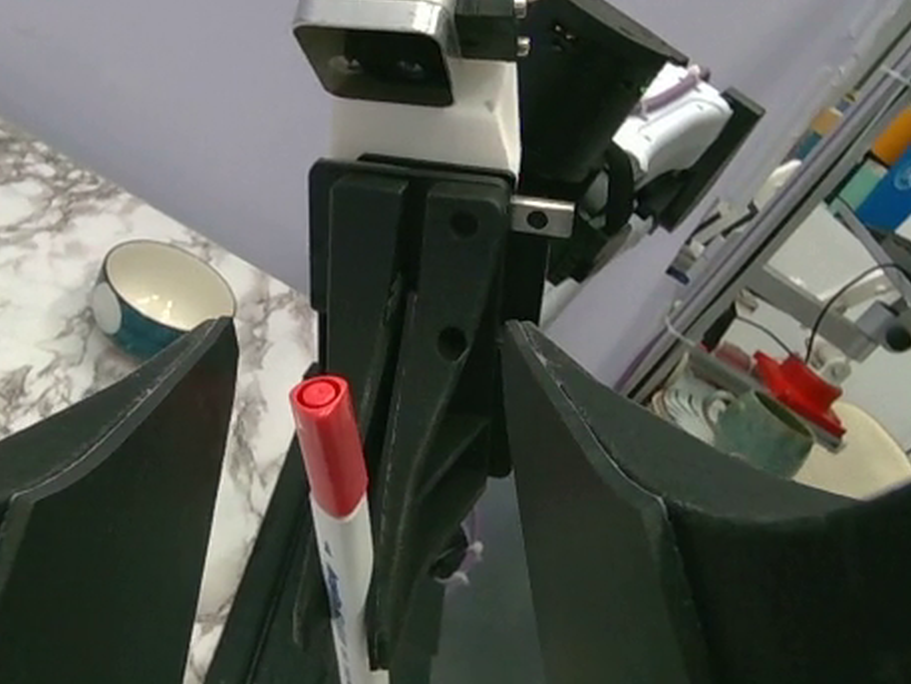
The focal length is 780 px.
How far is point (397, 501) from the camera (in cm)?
20.0
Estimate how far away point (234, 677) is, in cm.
47.3
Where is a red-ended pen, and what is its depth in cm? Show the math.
Position in the image: (327, 433)
Edge pixels: (319, 547), (372, 538)
Apparent size = sqrt((372 - 319)^2 + (547 - 538)^2) = 54 px
True size: about 1.2 cm
Depth = focal length * true size / apparent size = 780 * 1.2 / 54 = 17.3 cm
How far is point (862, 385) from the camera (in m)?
2.89
